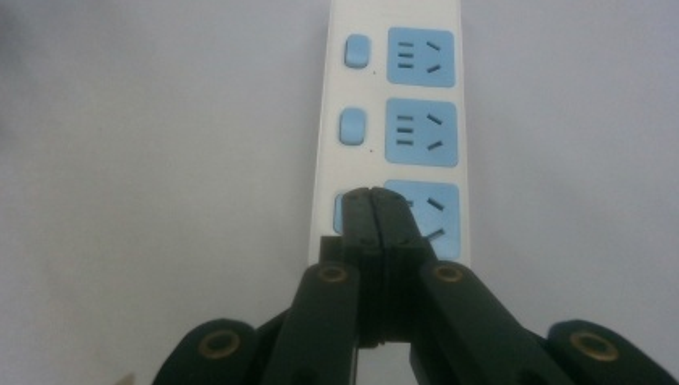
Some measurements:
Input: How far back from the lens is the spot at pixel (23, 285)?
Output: ~17.0 cm
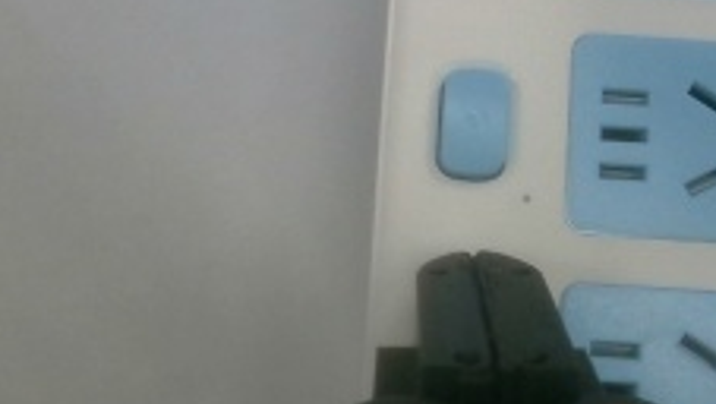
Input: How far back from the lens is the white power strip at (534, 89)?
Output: ~11.7 cm
